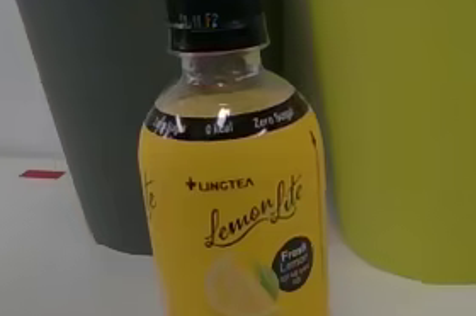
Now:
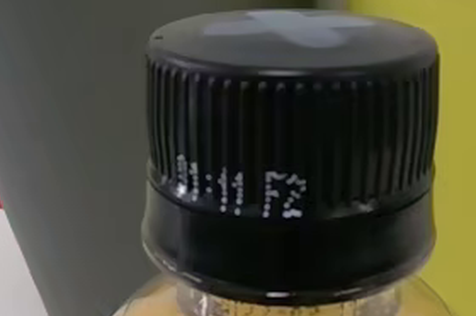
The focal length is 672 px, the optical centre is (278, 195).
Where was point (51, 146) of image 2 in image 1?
[106, 67]
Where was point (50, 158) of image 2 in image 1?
[105, 77]
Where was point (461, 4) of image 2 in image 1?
out of view
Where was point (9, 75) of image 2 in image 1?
[80, 14]
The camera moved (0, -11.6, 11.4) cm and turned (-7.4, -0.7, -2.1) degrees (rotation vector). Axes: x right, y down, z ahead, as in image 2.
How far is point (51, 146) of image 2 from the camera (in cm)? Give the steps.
Match in image 1: (106, 67)
Lens distortion: small
With the camera's turn undone = (106, 67) rotated by (7.4, 0.7, 2.1) degrees = (116, -32)
Parallax in y = -32 - 146 = -178 px
Pixels from centre = -32 - 195 = -227 px
Depth = (focal length · move down - pixels from centre · move ahead) / parallax = (672 · (-11.6) - (-227) · 11.4) / (-178) = (-7795.2 - (-2587.8)) / (-178) = -5207.4 / (-178) = 29.3 cm
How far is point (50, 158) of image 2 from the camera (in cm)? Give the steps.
Match in image 1: (105, 77)
Lens distortion: small
With the camera's turn undone = (105, 77) rotated by (7.4, 0.7, 2.1) degrees = (114, -21)
Parallax in y = -21 - 158 = -179 px
Pixels from centre = -21 - 195 = -216 px
Depth = (focal length · move down - pixels from centre · move ahead) / parallax = (672 · (-11.6) - (-216) · 11.4) / (-179) = (-7795.2 - (-2462.4)) / (-179) = -5332.8 / (-179) = 29.8 cm
